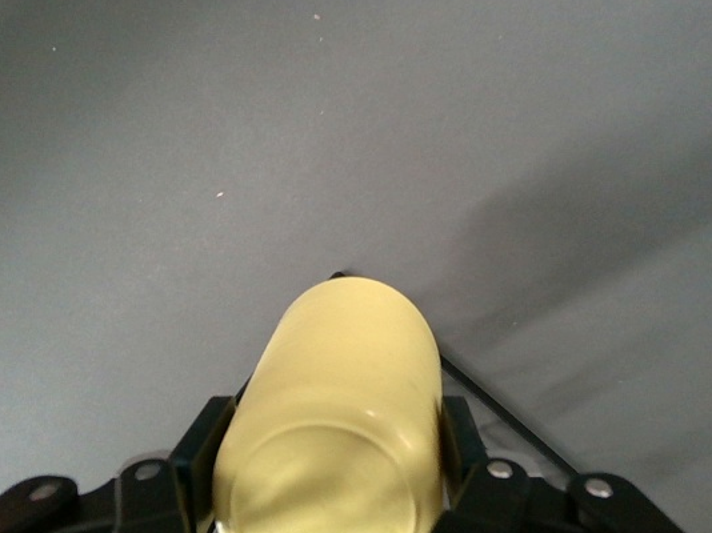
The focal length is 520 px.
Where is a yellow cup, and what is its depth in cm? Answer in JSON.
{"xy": [328, 460], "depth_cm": 11.9}
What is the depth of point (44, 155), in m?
0.361
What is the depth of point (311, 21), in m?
0.304
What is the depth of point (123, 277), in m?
0.375
